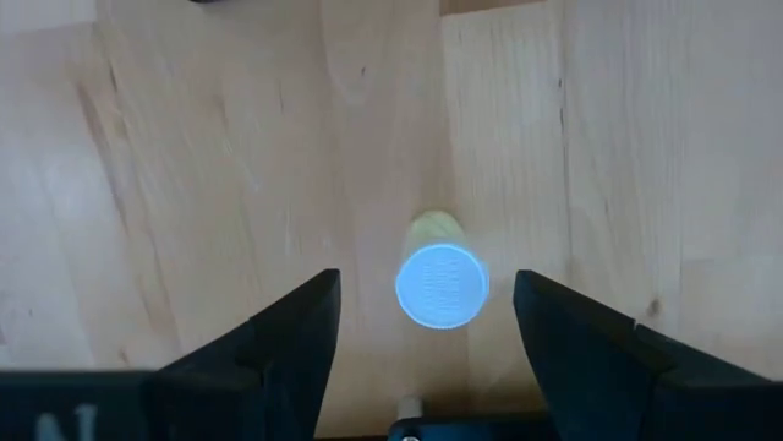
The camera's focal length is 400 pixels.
Counting only the direction the gripper points, the yellow bottle at (442,282) is ahead of the jaw tips by 0.8 centimetres.
To line the gripper up with the yellow bottle at (442,282), it needs to move 0.5 centimetres right.
